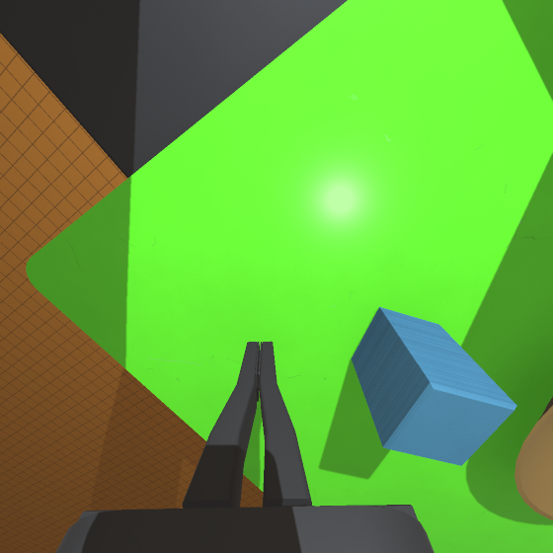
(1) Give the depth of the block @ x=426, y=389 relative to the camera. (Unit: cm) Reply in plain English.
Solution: Relative to the camera, the block @ x=426, y=389 sits at a depth of 9.5 cm.
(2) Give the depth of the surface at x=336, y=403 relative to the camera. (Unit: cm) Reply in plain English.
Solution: Relative to the camera, the surface at x=336, y=403 sits at a depth of 17.2 cm.
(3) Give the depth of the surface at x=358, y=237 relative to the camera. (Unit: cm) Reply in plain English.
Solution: Relative to the camera, the surface at x=358, y=237 sits at a depth of 12.8 cm.
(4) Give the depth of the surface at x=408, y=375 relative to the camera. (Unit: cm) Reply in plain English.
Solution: Relative to the camera, the surface at x=408, y=375 sits at a depth of 10.6 cm.
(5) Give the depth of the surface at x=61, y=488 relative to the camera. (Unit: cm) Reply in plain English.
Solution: Relative to the camera, the surface at x=61, y=488 sits at a depth of 148.7 cm.
